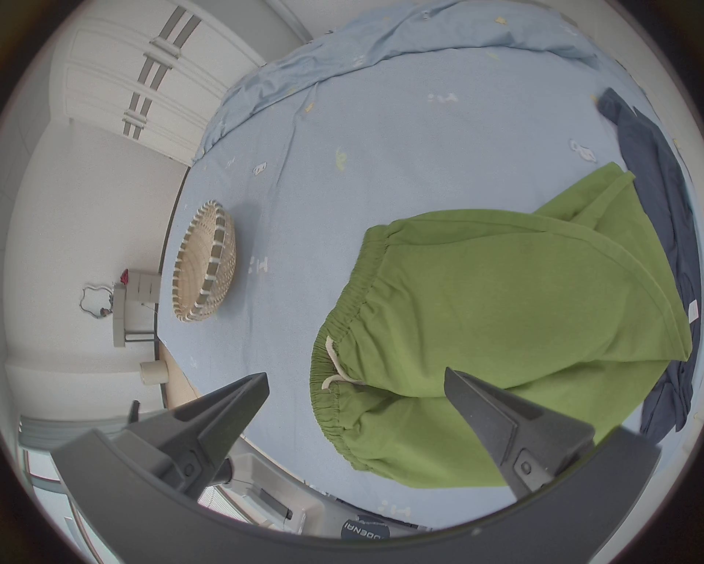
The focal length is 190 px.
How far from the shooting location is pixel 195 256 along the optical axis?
43.5 centimetres

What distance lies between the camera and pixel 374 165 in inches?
9.83

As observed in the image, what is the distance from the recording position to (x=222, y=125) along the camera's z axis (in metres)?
0.547

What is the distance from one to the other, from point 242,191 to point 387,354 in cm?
48.3

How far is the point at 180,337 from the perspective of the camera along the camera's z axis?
0.510 m

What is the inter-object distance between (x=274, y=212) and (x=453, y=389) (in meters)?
0.367

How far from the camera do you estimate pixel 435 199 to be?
8.17 inches

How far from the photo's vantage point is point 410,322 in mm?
172

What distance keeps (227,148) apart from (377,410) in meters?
0.864

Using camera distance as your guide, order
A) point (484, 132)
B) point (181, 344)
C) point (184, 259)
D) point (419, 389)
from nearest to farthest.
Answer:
point (419, 389), point (484, 132), point (184, 259), point (181, 344)

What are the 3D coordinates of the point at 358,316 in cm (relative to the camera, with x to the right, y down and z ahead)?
(0.8, 3.6, 19.9)

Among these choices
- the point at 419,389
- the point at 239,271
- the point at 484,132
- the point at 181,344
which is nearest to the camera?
the point at 419,389

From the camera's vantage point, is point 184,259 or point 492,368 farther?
point 184,259

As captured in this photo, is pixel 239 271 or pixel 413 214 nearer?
pixel 413 214

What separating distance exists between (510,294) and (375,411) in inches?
6.43

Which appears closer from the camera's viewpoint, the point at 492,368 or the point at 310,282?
the point at 492,368

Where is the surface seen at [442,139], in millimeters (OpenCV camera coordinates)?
(126, -197, 209)

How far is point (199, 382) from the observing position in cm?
41.9

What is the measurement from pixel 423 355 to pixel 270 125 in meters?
0.634

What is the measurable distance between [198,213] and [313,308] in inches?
15.53

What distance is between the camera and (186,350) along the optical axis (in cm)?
47.4

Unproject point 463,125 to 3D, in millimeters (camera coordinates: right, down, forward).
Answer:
(160, -222, 196)

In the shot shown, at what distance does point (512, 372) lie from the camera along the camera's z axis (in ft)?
0.372
